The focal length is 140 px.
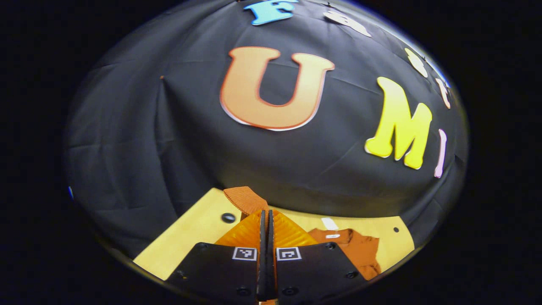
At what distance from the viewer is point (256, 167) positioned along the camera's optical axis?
1.259ft

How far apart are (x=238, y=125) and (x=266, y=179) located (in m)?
0.196

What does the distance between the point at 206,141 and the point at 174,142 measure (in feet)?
0.523

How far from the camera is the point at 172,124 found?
14.95 inches

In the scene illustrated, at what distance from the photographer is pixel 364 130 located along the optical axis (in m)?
0.302

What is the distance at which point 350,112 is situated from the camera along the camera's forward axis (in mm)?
297

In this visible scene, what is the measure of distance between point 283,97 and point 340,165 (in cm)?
25.6

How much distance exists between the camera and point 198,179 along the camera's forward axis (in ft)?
1.627

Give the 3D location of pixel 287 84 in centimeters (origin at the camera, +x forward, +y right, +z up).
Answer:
(30.7, 4.5, 21.1)

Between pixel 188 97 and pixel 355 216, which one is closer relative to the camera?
pixel 188 97

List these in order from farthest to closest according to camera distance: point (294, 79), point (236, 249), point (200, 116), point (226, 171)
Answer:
point (226, 171)
point (200, 116)
point (294, 79)
point (236, 249)

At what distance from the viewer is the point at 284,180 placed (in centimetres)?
38.5

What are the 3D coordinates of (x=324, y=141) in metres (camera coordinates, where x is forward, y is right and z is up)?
(0.327, 0.139, 0.040)

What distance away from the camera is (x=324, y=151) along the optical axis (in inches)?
13.11

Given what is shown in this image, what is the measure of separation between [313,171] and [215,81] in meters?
0.407

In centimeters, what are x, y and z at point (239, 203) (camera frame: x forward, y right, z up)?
(15.0, -3.7, -6.5)

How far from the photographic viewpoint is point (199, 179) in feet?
1.630

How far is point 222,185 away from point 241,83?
0.411 metres

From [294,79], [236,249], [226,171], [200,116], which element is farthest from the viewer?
[226,171]

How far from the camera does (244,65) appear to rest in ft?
0.995

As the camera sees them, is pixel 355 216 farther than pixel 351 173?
Yes

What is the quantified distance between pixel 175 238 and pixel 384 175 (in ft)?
2.150

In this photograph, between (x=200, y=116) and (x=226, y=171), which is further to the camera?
(x=226, y=171)
